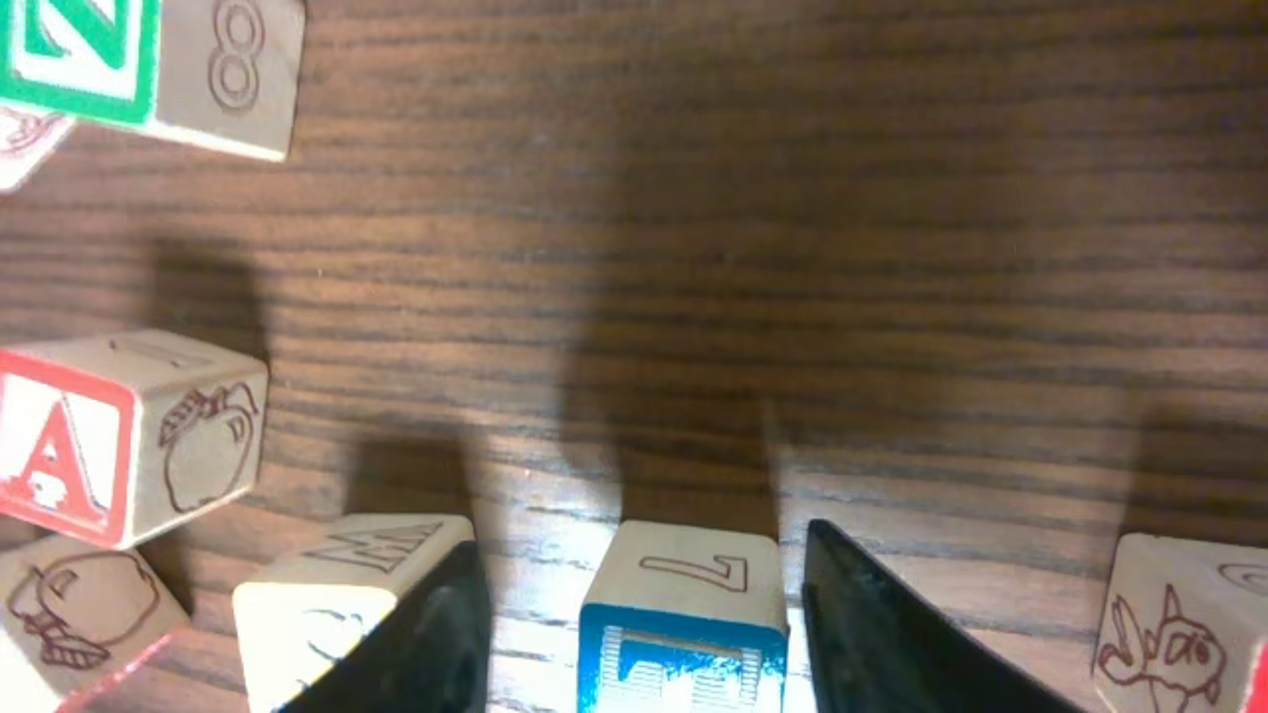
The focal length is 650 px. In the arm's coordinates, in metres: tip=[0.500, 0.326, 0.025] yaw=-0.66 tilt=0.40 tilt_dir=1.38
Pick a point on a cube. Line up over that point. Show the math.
Cube: at (129, 407)
Where the gripper would land: (626, 589)
Gap right in the picture ≈ -0.082 m
Gap up in the picture ≈ 0.025 m
Picture right, in the arm's axes = (cos(yaw), sin(yaw)) = (cos(-0.66), sin(-0.66)) = (0.790, -0.613)
Picture up, in the arm's axes = (-sin(yaw), cos(yaw)) = (0.613, 0.790)
Move = gap right * picture right + gap up * picture up = -0.082 * (0.790, -0.613) + 0.025 * (0.613, 0.790) = (-0.049, 0.070) m
Goal = tip + move = (0.500, 0.326) + (-0.049, 0.070) = (0.451, 0.396) m
Distance to move = sqrt((-0.049)^2 + 0.070^2) = 0.085 m
Already lined up (within 0.02 m)? 0.085 >= 0.02, so no
